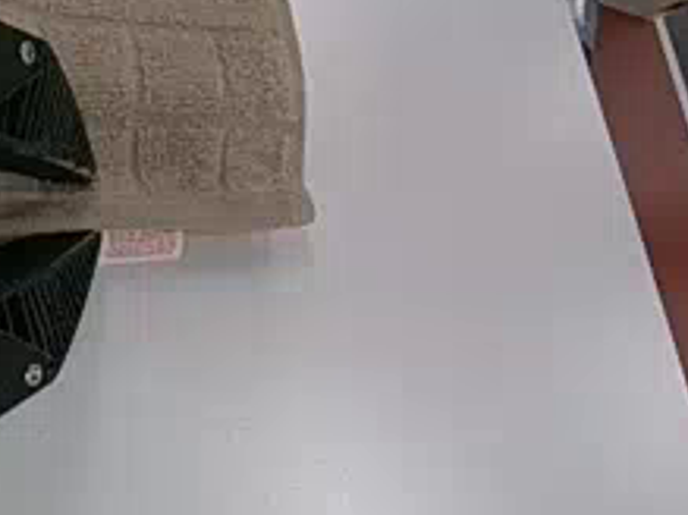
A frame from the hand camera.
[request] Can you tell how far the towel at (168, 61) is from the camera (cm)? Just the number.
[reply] 23.3
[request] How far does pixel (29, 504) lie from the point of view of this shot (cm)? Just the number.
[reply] 18.1
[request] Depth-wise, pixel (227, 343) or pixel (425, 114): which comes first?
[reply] pixel (227, 343)
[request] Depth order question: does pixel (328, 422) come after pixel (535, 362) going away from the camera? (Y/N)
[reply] N
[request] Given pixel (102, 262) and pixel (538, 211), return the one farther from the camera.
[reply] pixel (538, 211)
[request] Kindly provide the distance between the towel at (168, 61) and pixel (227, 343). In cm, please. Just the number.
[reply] 10.0
